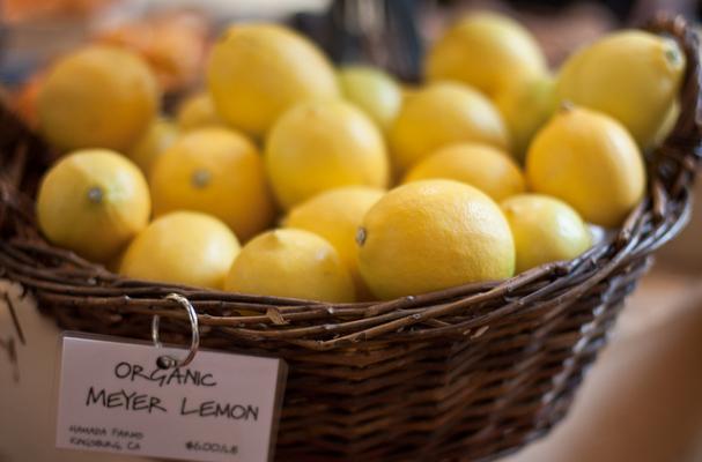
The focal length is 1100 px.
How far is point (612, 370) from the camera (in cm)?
73.7
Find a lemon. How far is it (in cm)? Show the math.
Pixel: (433, 239)
Opposite edges: (359, 250), (509, 230)
Size in the image = sqrt((509 - 359)**2 + (250 - 230)**2) = 151 px
Actual size ~ 7.2 cm
Distance = focal length * actual size / size in the image = 1100 * 7.2 / 151 = 52.5 cm
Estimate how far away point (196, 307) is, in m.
0.497
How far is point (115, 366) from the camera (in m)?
0.496
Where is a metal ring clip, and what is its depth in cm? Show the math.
Pixel: (193, 335)
Opposite edges: (171, 367), (183, 297)
Size in the image = sqrt((183 - 171)**2 + (367 - 297)**2) = 71 px
Actual size ~ 3.2 cm
Distance = focal length * actual size / size in the image = 1100 * 3.2 / 71 = 49.6 cm
